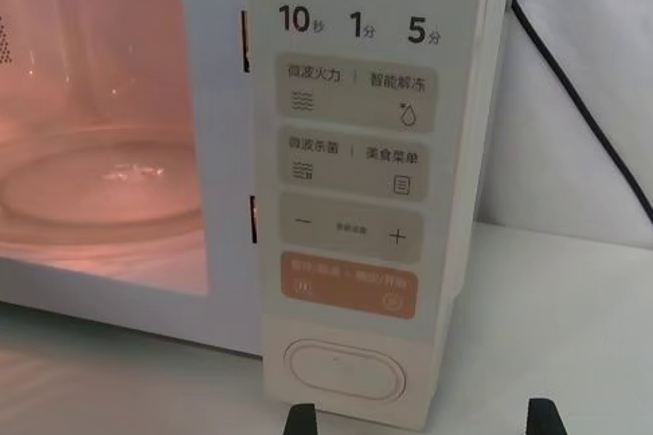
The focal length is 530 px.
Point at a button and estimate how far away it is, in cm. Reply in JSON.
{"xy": [331, 367], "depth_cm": 23.7}
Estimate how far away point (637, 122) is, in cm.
43.2
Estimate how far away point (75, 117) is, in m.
0.53
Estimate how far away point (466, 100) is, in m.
0.17
